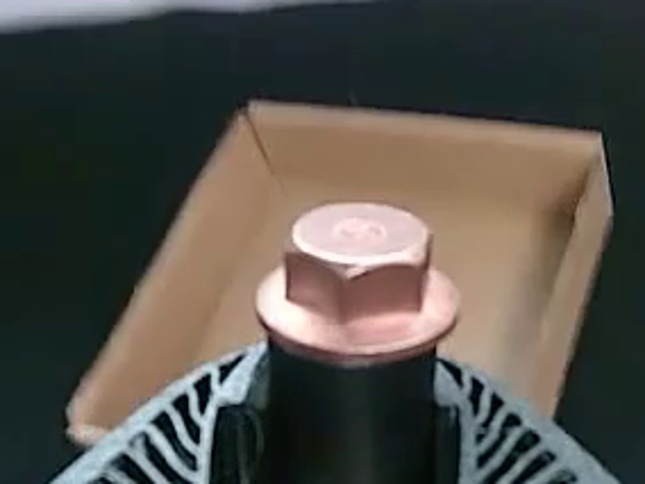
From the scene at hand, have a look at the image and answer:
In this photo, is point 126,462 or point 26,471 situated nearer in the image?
point 126,462

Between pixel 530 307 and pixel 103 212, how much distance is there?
0.21 meters

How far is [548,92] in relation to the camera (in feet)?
1.46

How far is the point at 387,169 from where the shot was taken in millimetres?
434

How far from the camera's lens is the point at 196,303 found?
1.356 ft

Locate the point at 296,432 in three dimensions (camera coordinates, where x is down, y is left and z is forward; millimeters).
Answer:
(22, 3, 119)

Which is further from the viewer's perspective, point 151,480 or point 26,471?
point 26,471

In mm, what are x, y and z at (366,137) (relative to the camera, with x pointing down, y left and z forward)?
(-44, -19, 427)

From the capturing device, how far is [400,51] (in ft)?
1.61

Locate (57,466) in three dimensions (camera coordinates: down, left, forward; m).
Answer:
(0.085, 0.100, 0.402)

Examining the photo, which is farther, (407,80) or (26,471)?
(407,80)

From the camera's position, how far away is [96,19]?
588mm

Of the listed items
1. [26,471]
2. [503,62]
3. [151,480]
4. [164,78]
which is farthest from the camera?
[164,78]

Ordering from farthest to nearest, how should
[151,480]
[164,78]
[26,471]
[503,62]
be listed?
[164,78], [503,62], [26,471], [151,480]

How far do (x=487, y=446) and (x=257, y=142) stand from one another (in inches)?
13.18

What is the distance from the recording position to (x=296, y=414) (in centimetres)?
11.8

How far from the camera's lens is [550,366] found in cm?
33.3

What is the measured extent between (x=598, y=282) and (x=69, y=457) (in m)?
0.21

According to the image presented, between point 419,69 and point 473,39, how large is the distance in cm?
3.0

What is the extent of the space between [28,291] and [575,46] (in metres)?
0.27

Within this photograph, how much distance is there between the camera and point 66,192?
1.645 feet

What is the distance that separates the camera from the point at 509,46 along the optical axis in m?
0.47

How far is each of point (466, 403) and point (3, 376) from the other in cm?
35.3
